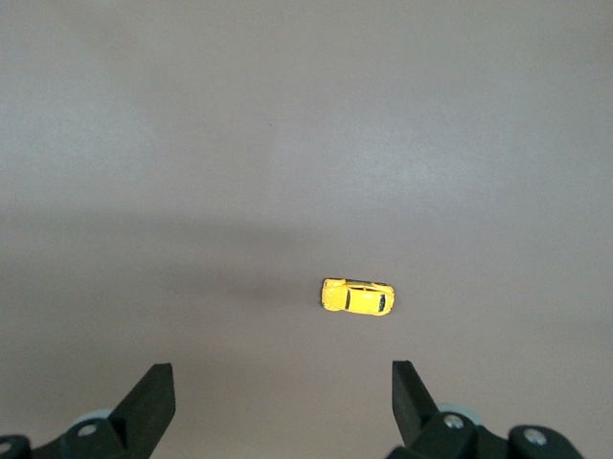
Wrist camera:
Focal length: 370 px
How far should you strafe to line up with the yellow beetle car? Give it in m.
Right 0.090m
How deep is the yellow beetle car relative to the fingertips, in the gripper's pointing direction? Give it in m.
0.369m
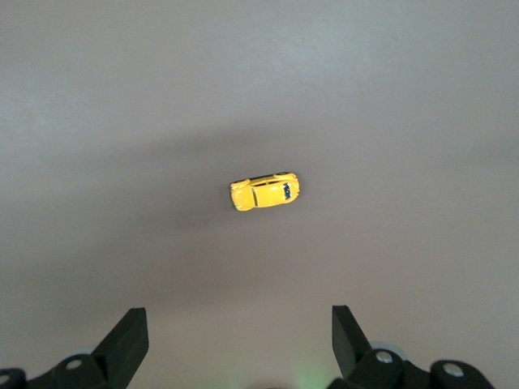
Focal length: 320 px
How far should you strafe to line up with the yellow beetle car? Give it in m.
Right 0.031m
How deep is the yellow beetle car relative to the fingertips, in the gripper's pointing direction? Give it in m.
0.319m
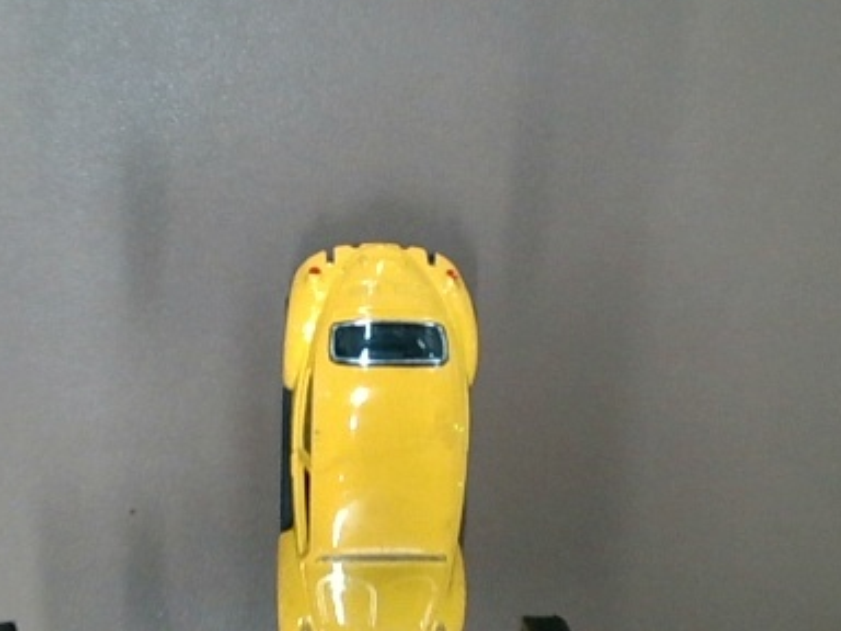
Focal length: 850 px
How far should you strafe to line up with the yellow beetle car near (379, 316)? Give it in m.
Right 0.023m
How deep is the yellow beetle car relative to the fingertips, in the gripper's pointing direction? Give it in m.
0.039m
